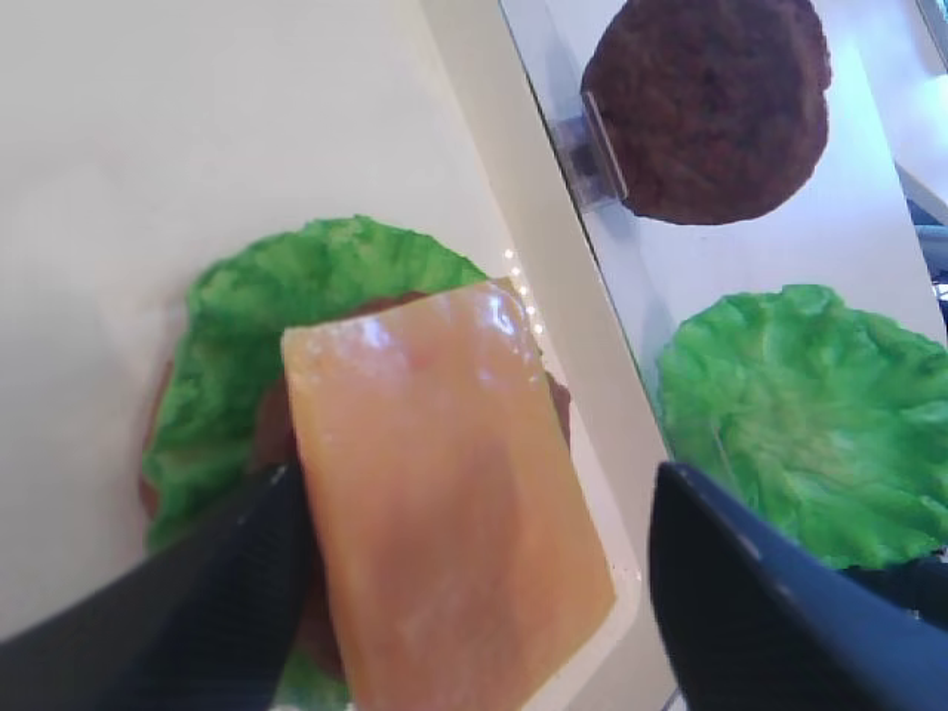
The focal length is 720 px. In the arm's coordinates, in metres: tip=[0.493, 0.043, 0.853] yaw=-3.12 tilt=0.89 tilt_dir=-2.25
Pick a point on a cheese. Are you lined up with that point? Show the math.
Cheese: at (468, 578)
Spot straight below the gripper: (442, 492)
Error right in the image ≈ 0.006 m
Error up in the image ≈ -0.014 m
Image right, in the arm's axes = (cos(yaw), sin(yaw)) = (cos(-3.12), sin(-3.12)) = (-1.000, -0.022)
Image up, in the arm's axes = (-sin(yaw), cos(yaw)) = (0.022, -1.000)
Move = error right × image right + error up × image up = 0.006 × (-1.000, -0.022) + (-0.014) × (0.022, -1.000) = (-0.006, 0.014) m
Goal = tip + move = (0.493, 0.043) + (-0.006, 0.014) = (0.487, 0.057) m
Length of the move = √((-0.006)² + 0.014²) = 0.015 m
Lined up (within 0.02 m)? 0.015 < 0.02, so yes
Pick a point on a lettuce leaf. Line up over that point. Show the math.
Lettuce leaf: at (802, 399)
Spot straight below the gripper: (442, 492)
Error right in the image ≈ 0.188 m
Error up in the image ≈ 0.039 m
Image right, in the arm's axes = (cos(yaw), sin(yaw)) = (cos(-3.12), sin(-3.12)) = (-1.000, -0.022)
Image up, in the arm's axes = (-sin(yaw), cos(yaw)) = (0.022, -1.000)
Move = error right × image right + error up × image up = 0.188 × (-1.000, -0.022) + 0.039 × (0.022, -1.000) = (-0.187, -0.043) m
Goal = tip + move = (0.493, 0.043) + (-0.187, -0.043) = (0.306, 0.000) m
Length of the move = √((-0.187)² + (-0.043)²) = 0.192 m
Already lined up (within 0.02 m)? 0.192 ≥ 0.02, so no
